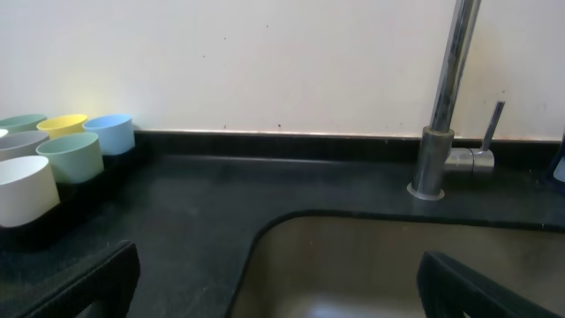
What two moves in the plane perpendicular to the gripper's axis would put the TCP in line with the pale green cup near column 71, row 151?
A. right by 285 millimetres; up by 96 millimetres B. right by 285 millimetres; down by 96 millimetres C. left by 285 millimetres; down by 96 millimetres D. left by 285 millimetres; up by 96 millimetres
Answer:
C. left by 285 millimetres; down by 96 millimetres
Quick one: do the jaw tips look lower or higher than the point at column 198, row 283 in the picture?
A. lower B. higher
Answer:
B. higher
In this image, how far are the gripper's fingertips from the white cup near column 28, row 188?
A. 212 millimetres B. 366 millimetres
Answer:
B. 366 millimetres
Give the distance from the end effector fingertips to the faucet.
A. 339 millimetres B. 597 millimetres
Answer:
A. 339 millimetres
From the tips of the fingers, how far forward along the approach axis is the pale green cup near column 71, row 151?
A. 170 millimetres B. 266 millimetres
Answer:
B. 266 millimetres
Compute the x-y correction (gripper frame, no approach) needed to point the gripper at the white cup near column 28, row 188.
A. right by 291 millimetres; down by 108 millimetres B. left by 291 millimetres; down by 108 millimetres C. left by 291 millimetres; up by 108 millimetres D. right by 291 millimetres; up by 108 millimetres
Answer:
B. left by 291 millimetres; down by 108 millimetres
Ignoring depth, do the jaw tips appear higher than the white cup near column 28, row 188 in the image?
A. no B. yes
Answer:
A. no
